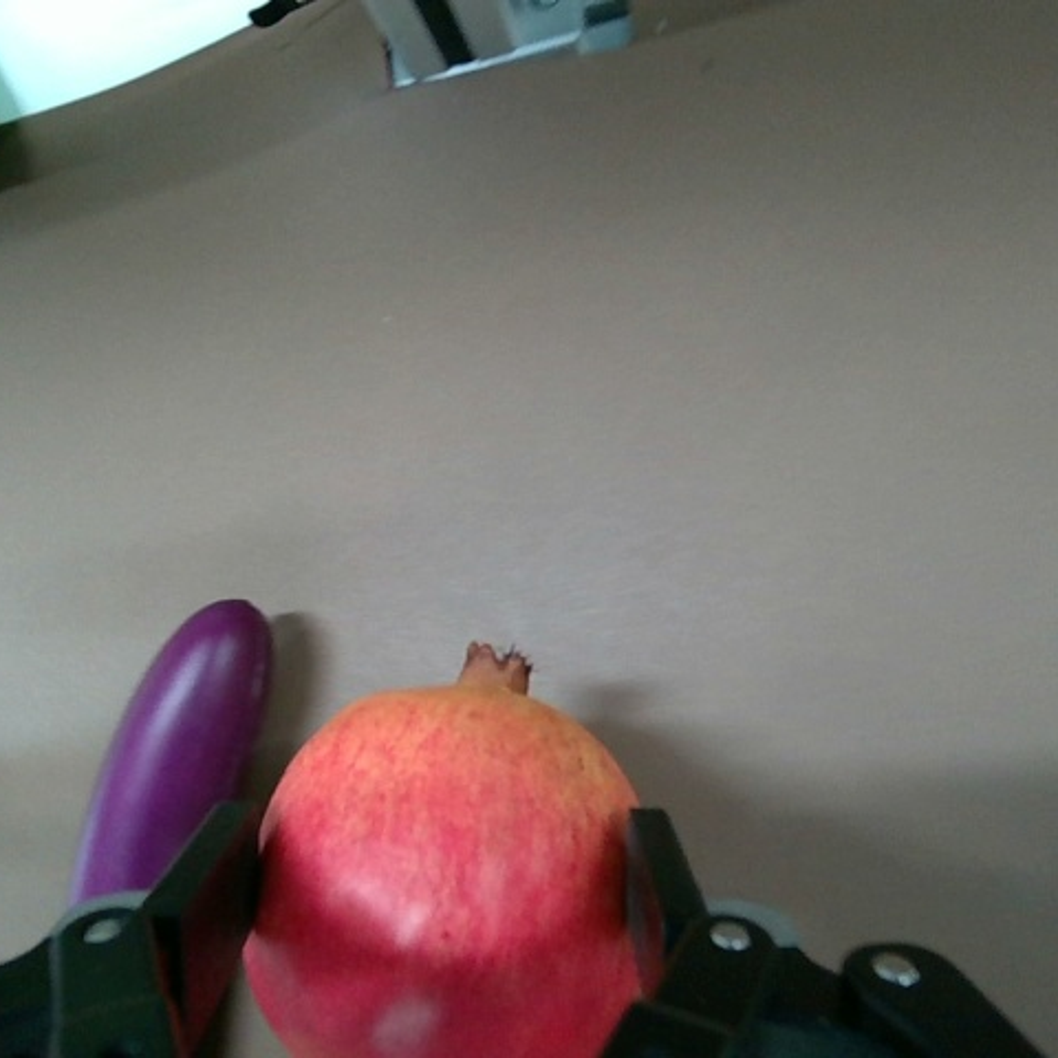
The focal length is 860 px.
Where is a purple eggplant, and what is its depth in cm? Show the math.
Pixel: (173, 752)
Edges: (115, 736), (238, 784)
Size in the image = sqrt((238 - 115)^2 + (784 - 736)^2) = 132 px
Real size ≈ 3.8 cm
Distance from the camera = focal length * real size / size in the image = 860 * 3.8 / 132 = 24.8 cm
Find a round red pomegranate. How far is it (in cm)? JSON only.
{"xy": [448, 871], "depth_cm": 12.7}
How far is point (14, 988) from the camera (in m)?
0.107
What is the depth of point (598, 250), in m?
0.268
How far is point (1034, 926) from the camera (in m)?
0.196
